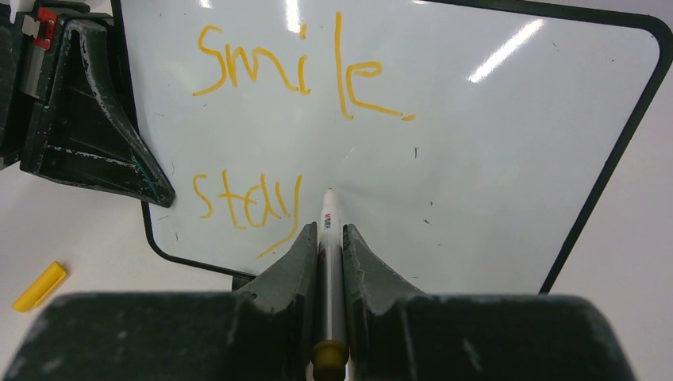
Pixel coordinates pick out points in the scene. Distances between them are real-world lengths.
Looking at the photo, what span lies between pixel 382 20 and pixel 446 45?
4.1 centimetres

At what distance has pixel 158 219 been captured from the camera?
29.9 centimetres

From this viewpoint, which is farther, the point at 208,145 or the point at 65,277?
the point at 65,277

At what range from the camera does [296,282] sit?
0.274 feet

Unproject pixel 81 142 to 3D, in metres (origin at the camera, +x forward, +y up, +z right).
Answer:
(0.250, 0.036, -0.186)

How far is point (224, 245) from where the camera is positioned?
298 millimetres

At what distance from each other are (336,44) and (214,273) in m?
0.210

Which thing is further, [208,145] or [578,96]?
[208,145]

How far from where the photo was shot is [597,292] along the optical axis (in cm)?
30.2

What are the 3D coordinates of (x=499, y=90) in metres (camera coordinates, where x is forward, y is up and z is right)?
(0.210, 0.062, 0.102)

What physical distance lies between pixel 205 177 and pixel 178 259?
9.3cm

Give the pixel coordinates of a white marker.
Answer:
(328, 214)

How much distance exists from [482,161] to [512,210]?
0.044 m

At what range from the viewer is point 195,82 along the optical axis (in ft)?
0.789

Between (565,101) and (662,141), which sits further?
(662,141)

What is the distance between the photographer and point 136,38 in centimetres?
23.4

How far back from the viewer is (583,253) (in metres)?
0.319

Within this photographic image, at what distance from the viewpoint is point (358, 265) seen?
0.097 m
